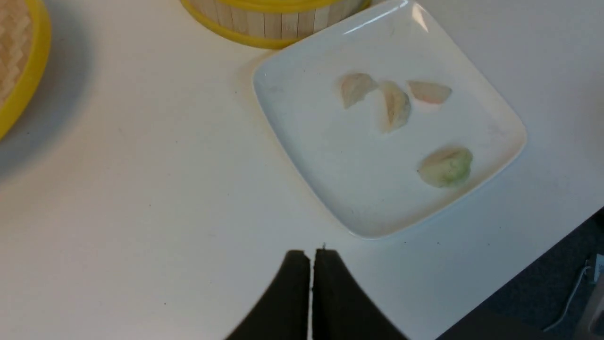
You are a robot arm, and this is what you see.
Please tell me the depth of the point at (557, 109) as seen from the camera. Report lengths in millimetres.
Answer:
approx. 489 mm
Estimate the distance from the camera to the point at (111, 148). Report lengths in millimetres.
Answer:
approx. 432 mm
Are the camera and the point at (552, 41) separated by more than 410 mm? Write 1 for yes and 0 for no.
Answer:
1
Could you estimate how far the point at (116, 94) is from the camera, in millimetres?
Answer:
approx. 455 mm
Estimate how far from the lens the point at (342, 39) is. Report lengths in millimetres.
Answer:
approx. 491 mm
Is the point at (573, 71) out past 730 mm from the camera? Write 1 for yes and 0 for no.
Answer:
0
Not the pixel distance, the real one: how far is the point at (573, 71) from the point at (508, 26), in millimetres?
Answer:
approx. 93 mm
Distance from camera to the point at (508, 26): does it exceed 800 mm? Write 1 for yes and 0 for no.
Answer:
0
